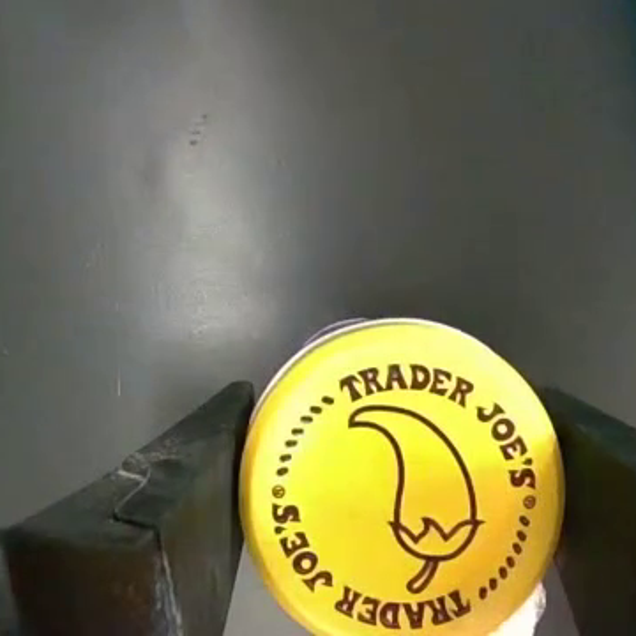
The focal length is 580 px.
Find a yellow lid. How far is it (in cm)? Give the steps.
Pixel: (405, 479)
Endpoints: (241, 477), (560, 477)
Span in the image = 560 − 241 = 319 px
Actual span ≈ 4.6 cm
Depth = focal length × actual span ÷ span in the image = 580 × 4.6 ÷ 319 = 8.4 cm
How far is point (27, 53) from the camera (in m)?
0.19
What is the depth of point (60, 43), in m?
0.19
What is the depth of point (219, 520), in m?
0.08
